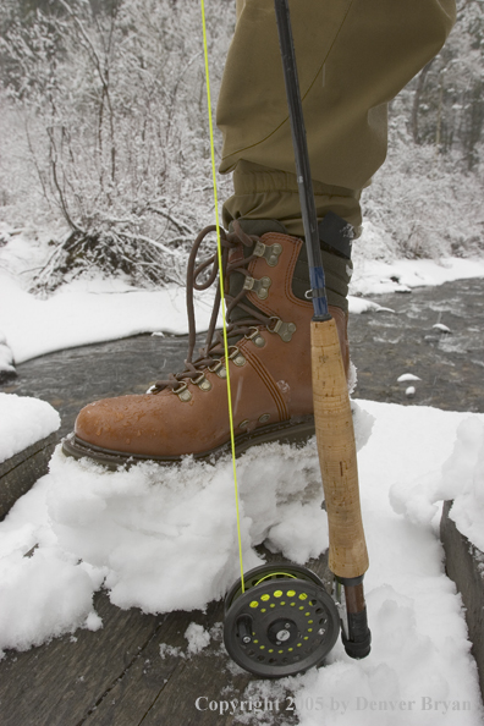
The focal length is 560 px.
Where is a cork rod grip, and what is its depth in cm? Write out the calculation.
Position in the image: (337, 454)
Edge pixels: (323, 324), (350, 576)
Span in the image = sqrt((350 - 323)^2 + (576 - 324)^2) = 253 px
Real span: about 18.5 cm
Depth = focal length * real span / span in the image = 560 * 18.5 / 253 = 40.9 cm
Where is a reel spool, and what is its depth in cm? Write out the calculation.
Position in the image: (280, 621)
Edge pixels: (227, 652), (326, 593)
Span in the image = sqrt((326 - 227)^2 + (652 - 593)^2) = 115 px
Real span: about 8.7 cm
Depth = focal length * real span / span in the image = 560 * 8.7 / 115 = 42.4 cm
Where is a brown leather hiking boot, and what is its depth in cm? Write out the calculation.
Position in the image: (205, 377)
Edge pixels: (117, 465), (303, 254)
Span in the image = sqrt((303 - 117)^2 + (465 - 254)^2) = 281 px
Real span: about 26.6 cm
Depth = focal length * real span / span in the image = 560 * 26.6 / 281 = 53.0 cm
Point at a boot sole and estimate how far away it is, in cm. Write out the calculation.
Position in the image: (241, 445)
Edge pixels: (67, 455), (312, 433)
Span in the image = sqrt((312 - 67)^2 + (455 - 433)^2) = 246 px
Real span: about 24.0 cm
Depth = focal length * real span / span in the image = 560 * 24.0 / 246 = 54.6 cm
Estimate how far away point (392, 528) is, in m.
0.60
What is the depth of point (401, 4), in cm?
45.1
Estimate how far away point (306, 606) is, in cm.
41.7
